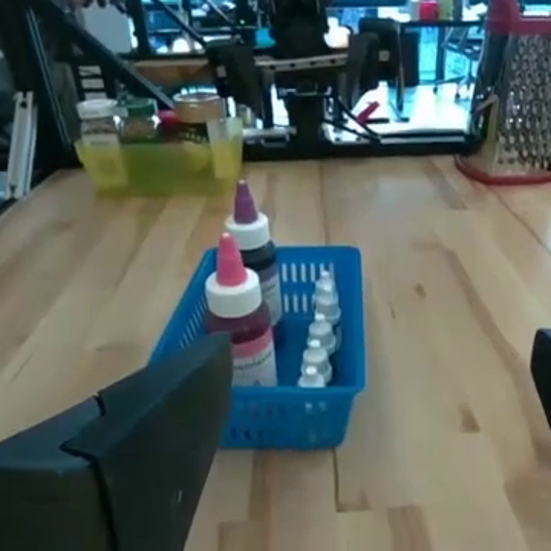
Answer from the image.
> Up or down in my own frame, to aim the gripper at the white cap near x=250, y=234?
The gripper should go down.
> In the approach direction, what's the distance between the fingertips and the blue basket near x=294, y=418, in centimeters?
Approx. 11.8 centimeters.
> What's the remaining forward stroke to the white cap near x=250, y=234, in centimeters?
The white cap near x=250, y=234: 20.0 centimeters.
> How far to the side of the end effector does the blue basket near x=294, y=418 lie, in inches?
Best guess: 1.5 inches to the left.
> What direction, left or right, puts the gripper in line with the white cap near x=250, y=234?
Left, I think.
